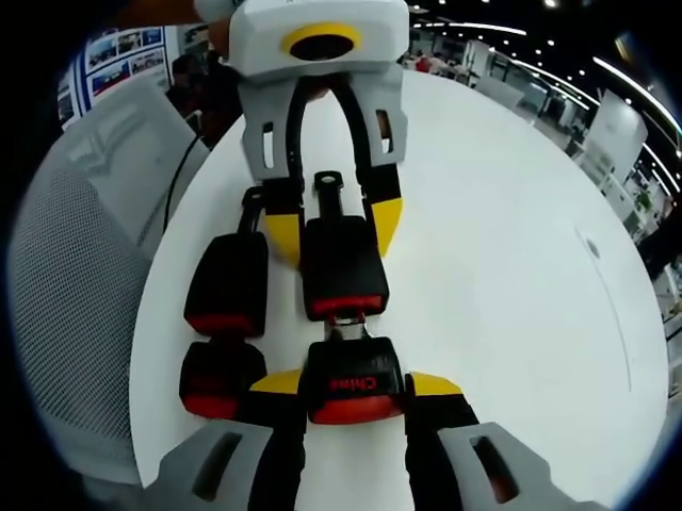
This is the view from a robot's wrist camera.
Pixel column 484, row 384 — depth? 13.0 cm.
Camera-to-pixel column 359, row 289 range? 13.7 cm.
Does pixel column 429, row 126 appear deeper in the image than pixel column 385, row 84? Yep.
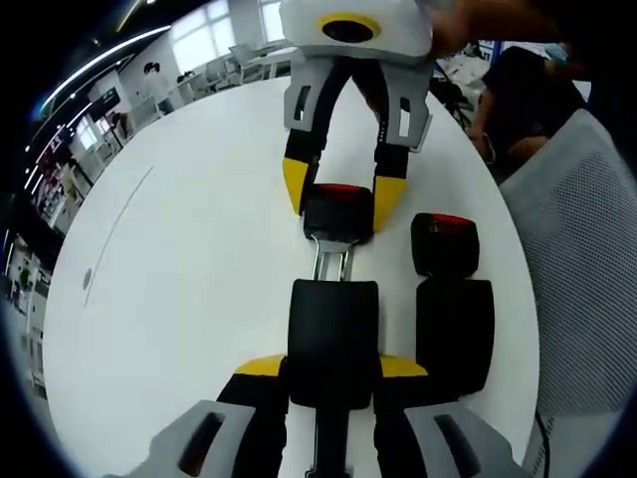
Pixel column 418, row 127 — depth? 11.4 cm.
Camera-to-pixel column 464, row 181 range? 20.1 cm.
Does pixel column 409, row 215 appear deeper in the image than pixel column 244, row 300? Yep.
